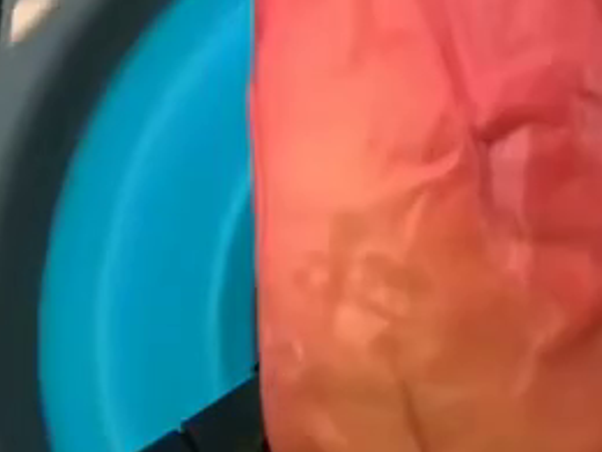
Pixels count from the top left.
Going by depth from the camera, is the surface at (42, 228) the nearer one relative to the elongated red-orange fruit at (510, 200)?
No.

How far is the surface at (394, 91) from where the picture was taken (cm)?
7.0cm.

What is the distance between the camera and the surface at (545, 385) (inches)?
Its depth is about 2.5in.

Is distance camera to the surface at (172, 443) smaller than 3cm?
No.

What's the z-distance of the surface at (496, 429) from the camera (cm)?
Estimated at 6.6cm.

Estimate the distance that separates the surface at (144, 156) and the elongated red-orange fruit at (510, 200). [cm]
About 12.0cm.

